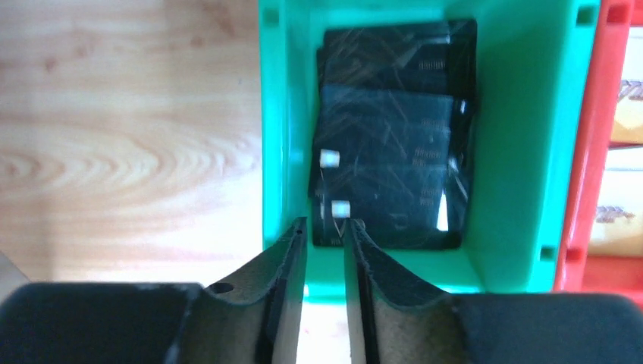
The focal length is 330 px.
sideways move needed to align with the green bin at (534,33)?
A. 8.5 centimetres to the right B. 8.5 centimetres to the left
A
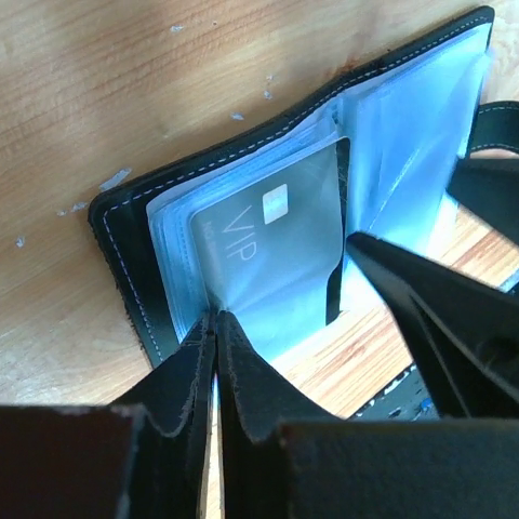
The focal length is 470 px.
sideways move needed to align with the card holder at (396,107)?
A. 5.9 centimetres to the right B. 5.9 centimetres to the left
A
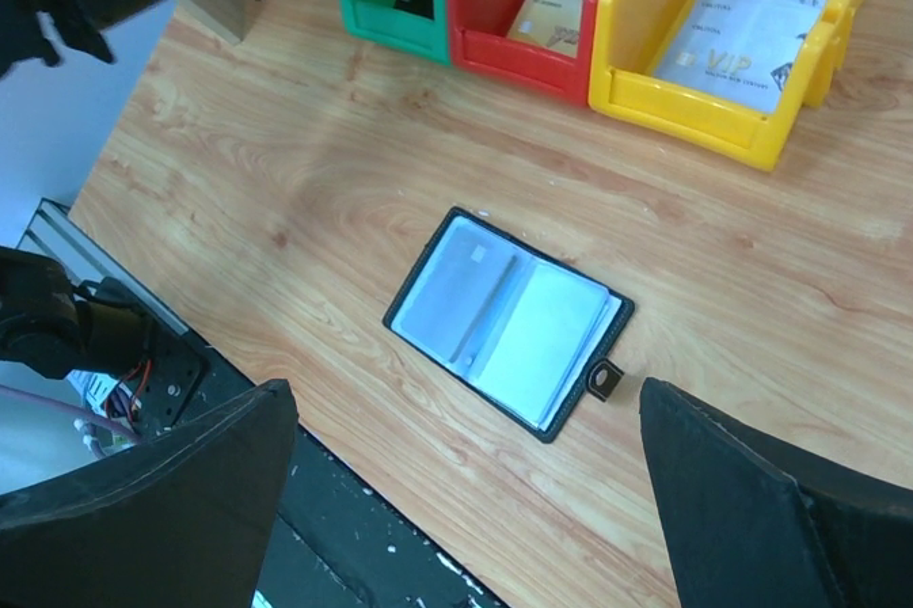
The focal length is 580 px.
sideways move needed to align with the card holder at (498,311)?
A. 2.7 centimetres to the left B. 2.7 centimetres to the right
B
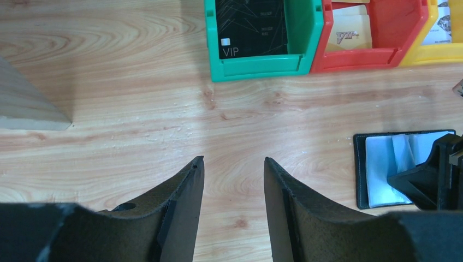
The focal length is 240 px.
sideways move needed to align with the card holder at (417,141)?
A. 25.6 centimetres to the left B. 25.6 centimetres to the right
B
